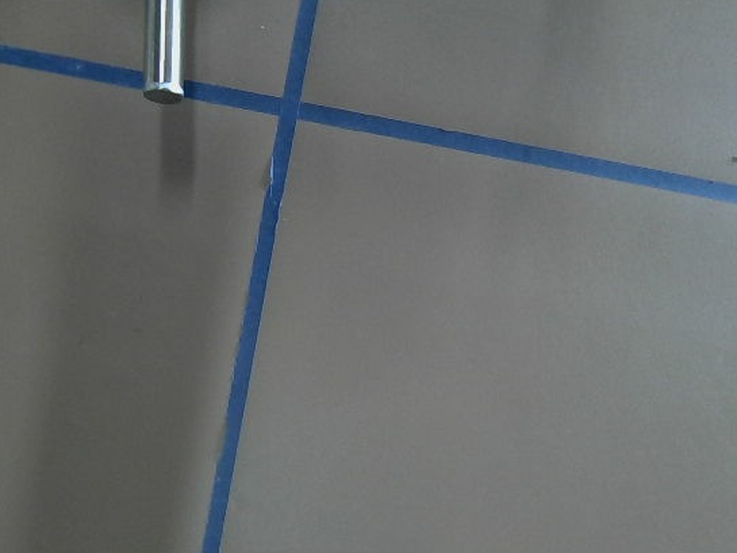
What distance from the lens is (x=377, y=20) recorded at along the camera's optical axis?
14.01 inches

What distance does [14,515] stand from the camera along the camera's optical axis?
34.6cm

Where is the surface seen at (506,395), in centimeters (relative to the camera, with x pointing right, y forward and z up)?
(8.0, 36.5, -6.9)

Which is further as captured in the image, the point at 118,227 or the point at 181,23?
the point at 118,227

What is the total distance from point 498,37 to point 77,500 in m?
0.356

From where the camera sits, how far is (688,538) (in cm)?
37.5

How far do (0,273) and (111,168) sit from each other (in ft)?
0.280

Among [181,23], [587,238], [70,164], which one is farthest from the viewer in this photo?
[587,238]

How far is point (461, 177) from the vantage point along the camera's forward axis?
1.184 ft

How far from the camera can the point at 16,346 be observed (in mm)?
344

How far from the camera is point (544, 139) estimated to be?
1.194ft

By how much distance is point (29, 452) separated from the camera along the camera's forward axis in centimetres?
34.6

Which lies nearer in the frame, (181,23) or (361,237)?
(181,23)

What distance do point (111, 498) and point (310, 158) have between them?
224 millimetres

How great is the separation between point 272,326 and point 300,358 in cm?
2.5

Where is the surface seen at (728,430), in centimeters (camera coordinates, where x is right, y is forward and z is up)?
(21.4, 37.6, -9.2)

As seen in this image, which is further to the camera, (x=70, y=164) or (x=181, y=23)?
(x=70, y=164)

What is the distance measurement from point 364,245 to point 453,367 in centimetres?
8.7

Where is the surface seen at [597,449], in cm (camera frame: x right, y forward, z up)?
(13.4, 37.0, -10.2)

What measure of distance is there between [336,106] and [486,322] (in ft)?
0.493

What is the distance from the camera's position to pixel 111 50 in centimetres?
34.5

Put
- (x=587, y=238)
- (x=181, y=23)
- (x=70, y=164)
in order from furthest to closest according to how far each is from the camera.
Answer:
(x=587, y=238), (x=70, y=164), (x=181, y=23)

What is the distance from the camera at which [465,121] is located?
0.360 meters
